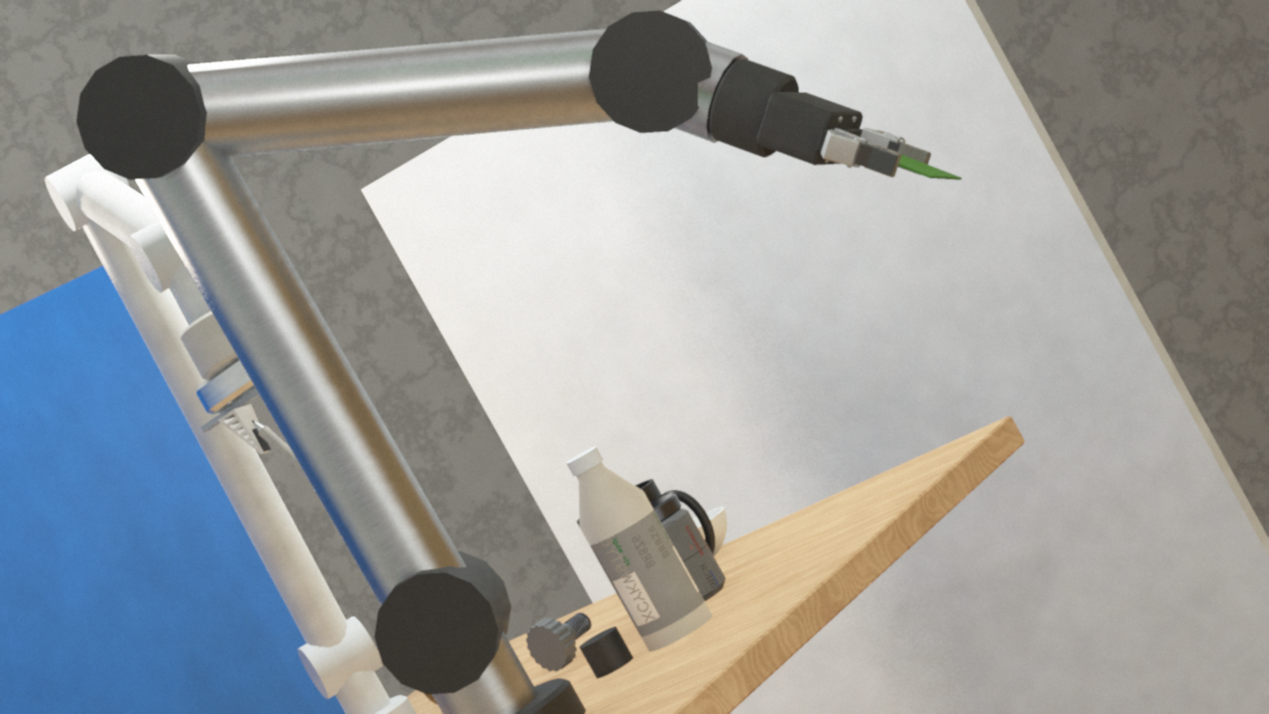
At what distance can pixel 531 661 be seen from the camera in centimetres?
303.1

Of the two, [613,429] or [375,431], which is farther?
[613,429]

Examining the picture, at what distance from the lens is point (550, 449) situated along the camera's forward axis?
356.2cm

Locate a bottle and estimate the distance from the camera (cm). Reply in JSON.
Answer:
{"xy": [636, 554], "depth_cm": 266.8}

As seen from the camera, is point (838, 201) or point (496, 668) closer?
point (496, 668)

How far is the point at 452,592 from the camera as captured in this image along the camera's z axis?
2488mm

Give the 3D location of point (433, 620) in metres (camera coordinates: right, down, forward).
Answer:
(-0.161, 0.211, 2.491)

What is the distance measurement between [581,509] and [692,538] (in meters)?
0.157

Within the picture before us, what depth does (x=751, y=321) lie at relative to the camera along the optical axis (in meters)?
3.378

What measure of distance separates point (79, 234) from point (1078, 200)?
251.0 cm

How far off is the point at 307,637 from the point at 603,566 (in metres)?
0.422

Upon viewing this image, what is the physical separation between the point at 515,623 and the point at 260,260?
2901 mm

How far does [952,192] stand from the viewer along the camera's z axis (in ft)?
10.538

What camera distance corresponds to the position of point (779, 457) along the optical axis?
11.210ft

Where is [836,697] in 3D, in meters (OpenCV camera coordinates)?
(0.226, 0.381, 3.483)

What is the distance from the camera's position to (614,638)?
270.0 centimetres

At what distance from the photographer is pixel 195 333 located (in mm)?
2677

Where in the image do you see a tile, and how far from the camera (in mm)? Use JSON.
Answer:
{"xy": [925, 169], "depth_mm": 2480}

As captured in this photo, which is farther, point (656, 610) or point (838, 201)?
point (838, 201)
